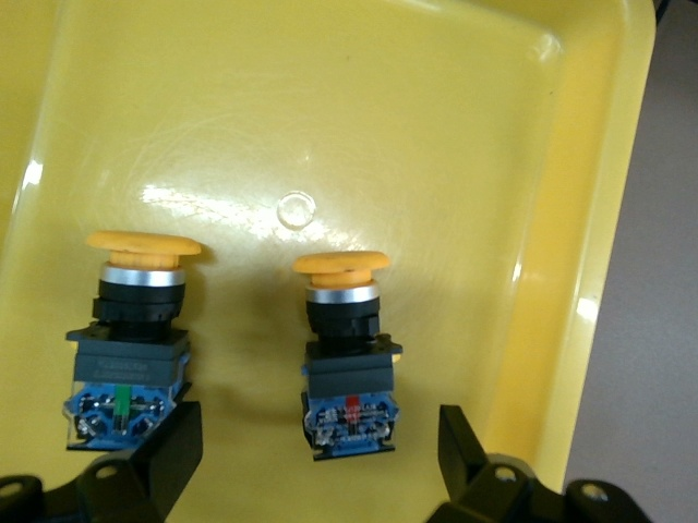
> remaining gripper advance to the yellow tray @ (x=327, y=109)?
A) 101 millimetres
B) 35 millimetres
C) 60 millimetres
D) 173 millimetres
B) 35 millimetres
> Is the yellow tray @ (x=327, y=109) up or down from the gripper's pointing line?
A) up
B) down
A) up
